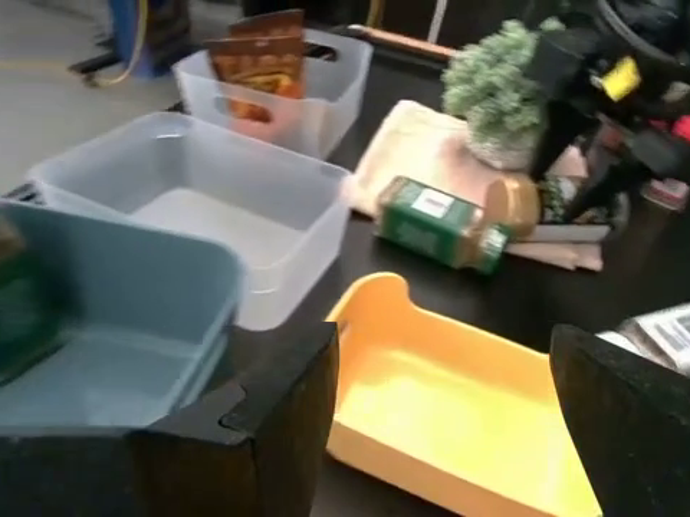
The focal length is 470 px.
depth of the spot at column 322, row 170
35.9 cm
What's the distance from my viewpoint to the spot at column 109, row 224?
27.0 cm
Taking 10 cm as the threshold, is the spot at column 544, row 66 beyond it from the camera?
Yes
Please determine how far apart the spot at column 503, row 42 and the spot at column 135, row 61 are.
269.6 cm
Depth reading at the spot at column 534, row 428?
26.8 cm
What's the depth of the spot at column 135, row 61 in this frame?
265.2 cm
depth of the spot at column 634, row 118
31.8 cm
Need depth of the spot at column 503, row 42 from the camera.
44.5 cm
